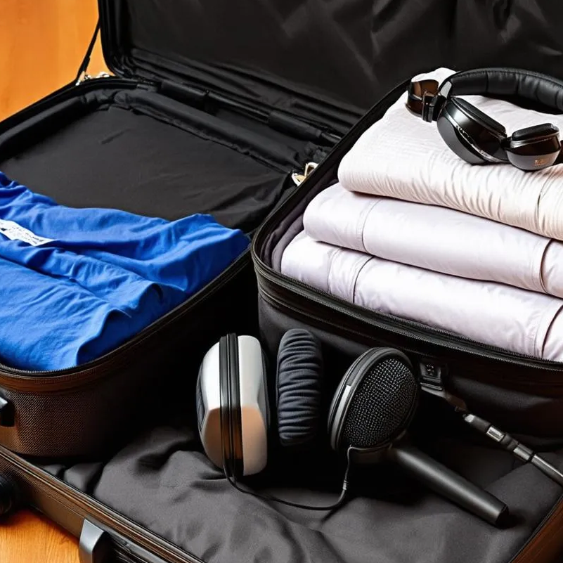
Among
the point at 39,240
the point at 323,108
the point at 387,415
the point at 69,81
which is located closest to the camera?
the point at 387,415

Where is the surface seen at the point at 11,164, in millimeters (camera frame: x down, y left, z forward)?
(-186, 431, 1449)

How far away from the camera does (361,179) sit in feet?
3.49

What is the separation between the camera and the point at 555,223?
909mm

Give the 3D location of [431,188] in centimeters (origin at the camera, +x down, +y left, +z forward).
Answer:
(-10, -17, 101)

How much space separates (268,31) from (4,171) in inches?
18.5

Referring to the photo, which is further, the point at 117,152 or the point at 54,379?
the point at 117,152

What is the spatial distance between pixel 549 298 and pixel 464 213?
0.13m

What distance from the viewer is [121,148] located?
147cm

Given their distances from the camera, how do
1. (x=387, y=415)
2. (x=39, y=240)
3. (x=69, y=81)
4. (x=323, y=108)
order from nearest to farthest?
(x=387, y=415) → (x=39, y=240) → (x=323, y=108) → (x=69, y=81)

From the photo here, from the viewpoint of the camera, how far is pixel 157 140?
1.49m

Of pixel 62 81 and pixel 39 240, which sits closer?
pixel 39 240

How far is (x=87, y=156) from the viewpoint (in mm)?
1456

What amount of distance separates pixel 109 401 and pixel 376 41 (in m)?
0.63

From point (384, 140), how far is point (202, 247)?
270 millimetres

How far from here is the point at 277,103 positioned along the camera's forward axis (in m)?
1.46

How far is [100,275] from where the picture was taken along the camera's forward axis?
1125 millimetres

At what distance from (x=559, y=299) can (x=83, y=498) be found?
0.55 m

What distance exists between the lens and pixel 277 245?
1.10 metres

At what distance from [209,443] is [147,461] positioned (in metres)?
0.09

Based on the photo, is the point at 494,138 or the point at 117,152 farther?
the point at 117,152

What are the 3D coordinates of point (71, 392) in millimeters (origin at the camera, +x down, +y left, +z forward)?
(122, 230, 1005)

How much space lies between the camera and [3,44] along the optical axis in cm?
207
